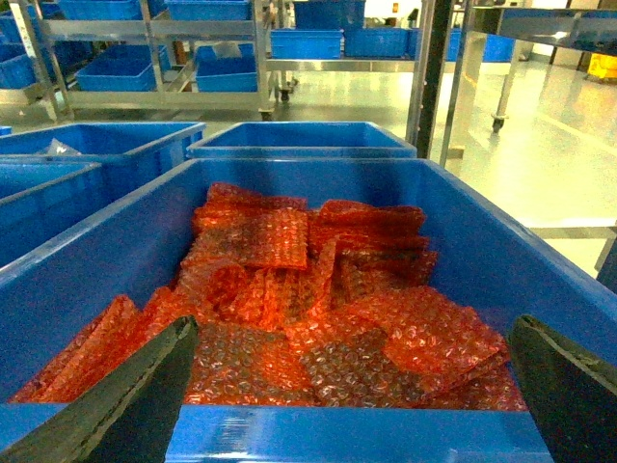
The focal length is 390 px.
What's the distance from my viewpoint to the bin at (38, 208) (centimetres)? Answer: 42.2 cm
Q: distance between the point at (535, 275) and the point at (214, 277) (centimetres)? Answer: 25.9 cm
In terms of distance from the camera, by what margin does the point at (535, 275) exceed the point at (496, 447) (centimetres)? Answer: 12.8 cm
